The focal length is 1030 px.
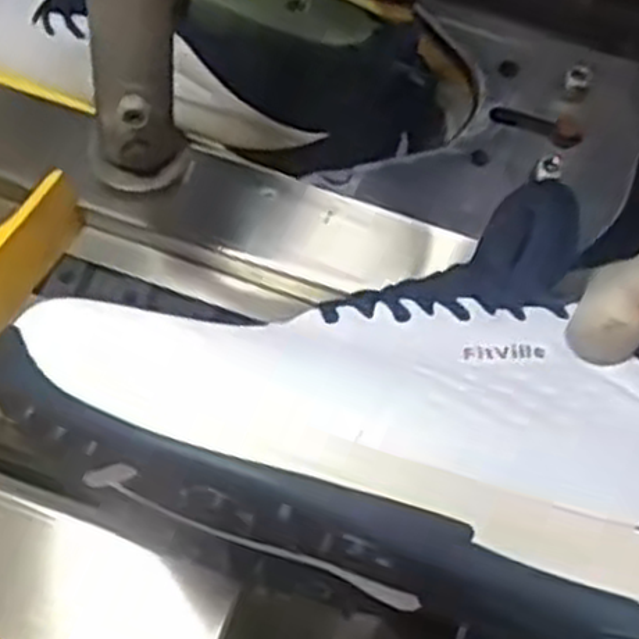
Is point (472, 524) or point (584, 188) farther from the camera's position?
point (584, 188)

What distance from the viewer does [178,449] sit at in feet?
1.019

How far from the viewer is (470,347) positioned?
365mm

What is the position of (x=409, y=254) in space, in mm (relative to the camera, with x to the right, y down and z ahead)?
(50, -36, 581)

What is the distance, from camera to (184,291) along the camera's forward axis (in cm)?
57.7

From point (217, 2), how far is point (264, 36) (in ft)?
0.106

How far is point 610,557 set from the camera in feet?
1.063

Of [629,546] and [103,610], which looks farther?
[103,610]

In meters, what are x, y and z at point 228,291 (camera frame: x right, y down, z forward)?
(-0.051, -0.015, 0.576)

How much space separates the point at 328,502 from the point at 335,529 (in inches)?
0.41

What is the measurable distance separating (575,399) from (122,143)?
0.748ft

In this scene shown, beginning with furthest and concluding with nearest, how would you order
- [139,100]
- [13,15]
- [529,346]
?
[13,15]
[139,100]
[529,346]

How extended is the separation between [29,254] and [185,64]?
14.0 centimetres

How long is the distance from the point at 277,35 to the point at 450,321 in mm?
262

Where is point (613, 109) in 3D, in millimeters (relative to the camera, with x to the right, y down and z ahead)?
(165, -117, 589)

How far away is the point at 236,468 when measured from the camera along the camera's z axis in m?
0.308

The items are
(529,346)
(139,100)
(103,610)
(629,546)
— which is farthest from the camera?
(103,610)

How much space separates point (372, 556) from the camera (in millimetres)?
313

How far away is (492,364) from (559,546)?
0.226ft

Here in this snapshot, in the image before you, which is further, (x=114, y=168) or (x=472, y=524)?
(x=114, y=168)

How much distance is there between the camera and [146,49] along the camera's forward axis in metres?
0.423

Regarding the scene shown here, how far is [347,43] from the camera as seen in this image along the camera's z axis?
57.3 centimetres

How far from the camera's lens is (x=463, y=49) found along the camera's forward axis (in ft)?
2.073
